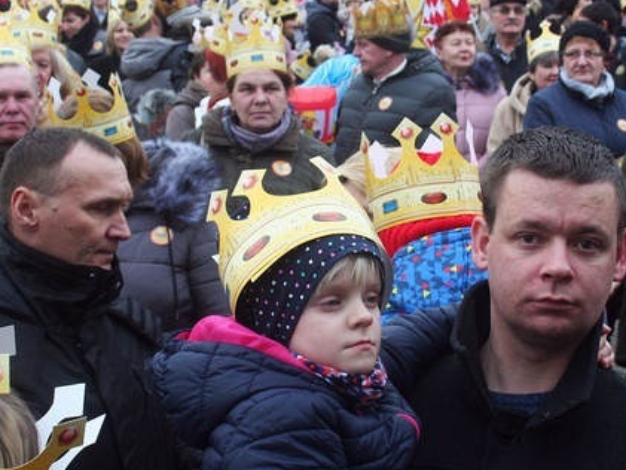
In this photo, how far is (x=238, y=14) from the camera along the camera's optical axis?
666 cm

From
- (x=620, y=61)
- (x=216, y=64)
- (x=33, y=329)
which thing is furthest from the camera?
(x=620, y=61)

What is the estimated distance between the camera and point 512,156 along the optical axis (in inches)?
99.2

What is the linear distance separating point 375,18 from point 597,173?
198 inches

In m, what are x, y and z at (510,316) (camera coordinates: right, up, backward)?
(0.38, -0.15, -2.44)

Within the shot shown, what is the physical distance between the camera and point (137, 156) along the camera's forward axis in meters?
4.79

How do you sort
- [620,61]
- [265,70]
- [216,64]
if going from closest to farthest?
[265,70], [216,64], [620,61]

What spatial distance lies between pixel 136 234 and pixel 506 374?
2.32 metres

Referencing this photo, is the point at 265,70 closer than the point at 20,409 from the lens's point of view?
No

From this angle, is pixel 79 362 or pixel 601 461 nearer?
pixel 601 461

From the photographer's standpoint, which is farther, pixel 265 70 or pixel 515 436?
pixel 265 70

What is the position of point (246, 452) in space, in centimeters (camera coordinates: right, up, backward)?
(-12, -39, -232)

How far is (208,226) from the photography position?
181 inches

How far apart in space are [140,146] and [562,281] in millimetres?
2793

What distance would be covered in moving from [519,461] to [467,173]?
224cm

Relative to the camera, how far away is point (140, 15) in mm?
10596

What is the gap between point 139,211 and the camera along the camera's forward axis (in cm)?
465

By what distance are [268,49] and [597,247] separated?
3641mm

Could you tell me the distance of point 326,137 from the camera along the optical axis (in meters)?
7.83

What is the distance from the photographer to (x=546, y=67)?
801cm

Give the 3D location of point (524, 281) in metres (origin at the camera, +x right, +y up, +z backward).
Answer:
(0.40, -0.09, -2.41)

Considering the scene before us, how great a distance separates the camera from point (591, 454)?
93.1 inches

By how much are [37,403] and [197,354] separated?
75 cm
